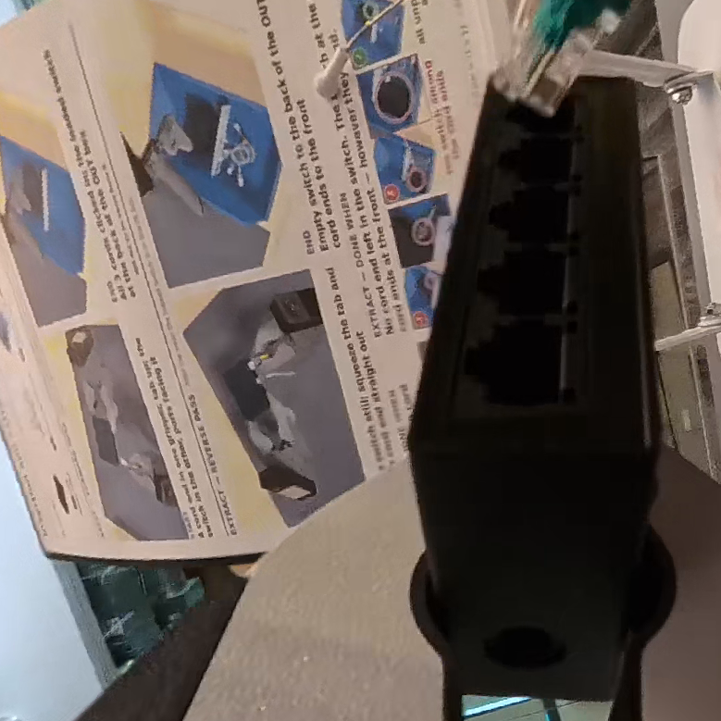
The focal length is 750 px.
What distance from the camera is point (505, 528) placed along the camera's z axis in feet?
0.246

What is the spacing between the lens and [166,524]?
46.3 cm

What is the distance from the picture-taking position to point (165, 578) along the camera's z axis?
14.764ft

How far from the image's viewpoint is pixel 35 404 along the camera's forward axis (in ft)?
1.778

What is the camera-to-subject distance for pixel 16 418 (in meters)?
0.577

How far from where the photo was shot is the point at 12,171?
486mm
